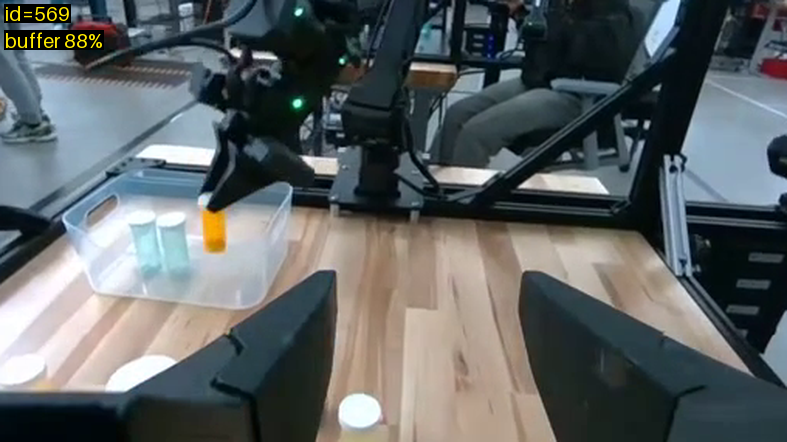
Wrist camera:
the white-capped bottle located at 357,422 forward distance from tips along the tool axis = 15.0 centimeters
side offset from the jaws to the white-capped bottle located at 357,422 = left 3.2 centimeters
